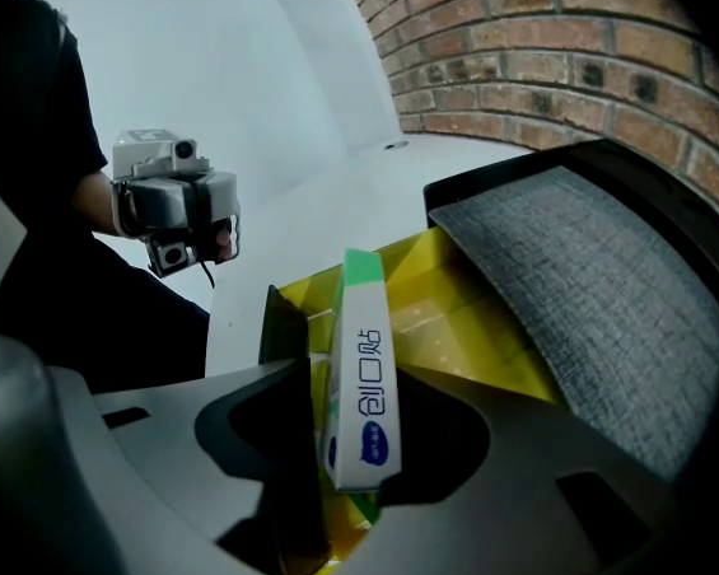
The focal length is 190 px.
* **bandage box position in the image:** (364, 314)
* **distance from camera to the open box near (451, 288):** 14.2 cm
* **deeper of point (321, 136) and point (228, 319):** point (321, 136)
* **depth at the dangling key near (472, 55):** not in the image
